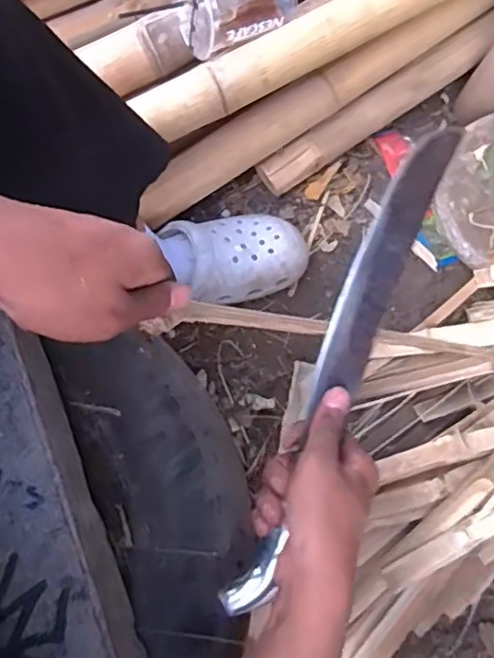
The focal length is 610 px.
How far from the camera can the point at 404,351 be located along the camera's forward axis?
2.607 ft

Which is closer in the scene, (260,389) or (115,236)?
(115,236)

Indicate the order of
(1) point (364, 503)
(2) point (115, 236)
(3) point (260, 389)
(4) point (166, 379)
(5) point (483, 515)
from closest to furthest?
1. (2) point (115, 236)
2. (1) point (364, 503)
3. (4) point (166, 379)
4. (5) point (483, 515)
5. (3) point (260, 389)

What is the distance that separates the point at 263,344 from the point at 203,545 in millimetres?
304

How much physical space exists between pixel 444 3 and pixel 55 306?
26.24 inches

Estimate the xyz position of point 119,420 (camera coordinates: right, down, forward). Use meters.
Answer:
(-0.121, 0.080, 0.586)

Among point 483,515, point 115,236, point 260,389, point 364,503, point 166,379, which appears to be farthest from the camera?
point 260,389

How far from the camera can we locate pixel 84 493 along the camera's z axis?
1.731 feet

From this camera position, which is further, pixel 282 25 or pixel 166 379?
pixel 282 25

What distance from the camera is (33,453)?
496mm

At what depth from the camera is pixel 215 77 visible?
658 millimetres

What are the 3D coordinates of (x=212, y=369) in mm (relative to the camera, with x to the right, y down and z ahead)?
(-46, 44, 792)

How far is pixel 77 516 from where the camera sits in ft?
1.618

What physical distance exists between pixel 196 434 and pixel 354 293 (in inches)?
8.12

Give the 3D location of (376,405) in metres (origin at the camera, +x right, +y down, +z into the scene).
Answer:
(0.157, 0.086, 0.773)

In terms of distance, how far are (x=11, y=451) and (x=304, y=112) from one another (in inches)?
20.39

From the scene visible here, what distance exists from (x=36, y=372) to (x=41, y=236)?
0.869ft

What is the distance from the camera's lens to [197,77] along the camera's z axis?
66.1 centimetres

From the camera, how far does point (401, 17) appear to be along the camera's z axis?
27.66 inches

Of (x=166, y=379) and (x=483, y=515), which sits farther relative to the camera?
(x=483, y=515)

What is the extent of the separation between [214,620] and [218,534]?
0.065m

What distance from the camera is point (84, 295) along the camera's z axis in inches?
12.14

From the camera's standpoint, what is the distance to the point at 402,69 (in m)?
0.781
